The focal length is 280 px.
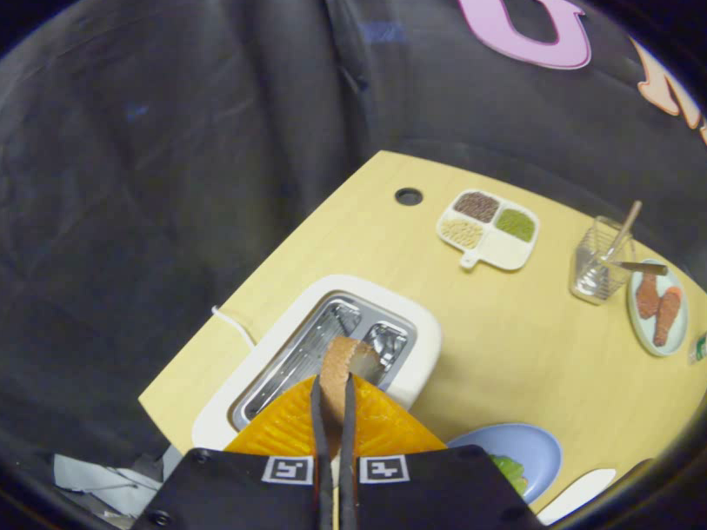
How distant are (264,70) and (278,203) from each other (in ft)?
1.26

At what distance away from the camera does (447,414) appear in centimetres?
28.1

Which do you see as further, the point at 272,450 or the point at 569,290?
the point at 569,290

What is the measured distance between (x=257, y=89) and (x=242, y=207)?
0.32 meters

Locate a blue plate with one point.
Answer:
(522,455)

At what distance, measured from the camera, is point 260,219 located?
0.66 metres

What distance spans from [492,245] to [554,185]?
0.37 meters

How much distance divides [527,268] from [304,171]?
0.57 metres

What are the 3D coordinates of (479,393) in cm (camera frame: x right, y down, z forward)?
(15.5, 17.6, 28.9)

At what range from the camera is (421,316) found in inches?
7.60

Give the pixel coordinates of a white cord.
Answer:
(233, 323)

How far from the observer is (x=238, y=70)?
42.2cm

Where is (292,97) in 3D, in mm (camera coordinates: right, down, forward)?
(-133, -446, 542)

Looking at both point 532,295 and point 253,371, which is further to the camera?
point 532,295

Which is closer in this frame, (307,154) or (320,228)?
(320,228)

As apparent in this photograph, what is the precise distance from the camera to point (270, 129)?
565 mm

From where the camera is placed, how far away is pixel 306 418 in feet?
0.32

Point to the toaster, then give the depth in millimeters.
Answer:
(308, 349), 201 millimeters

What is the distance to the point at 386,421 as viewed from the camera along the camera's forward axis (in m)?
0.10

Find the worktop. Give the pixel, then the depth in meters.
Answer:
(513, 339), 0.323 meters

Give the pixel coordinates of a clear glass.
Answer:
(600, 271)

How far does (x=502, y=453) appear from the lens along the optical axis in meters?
0.22
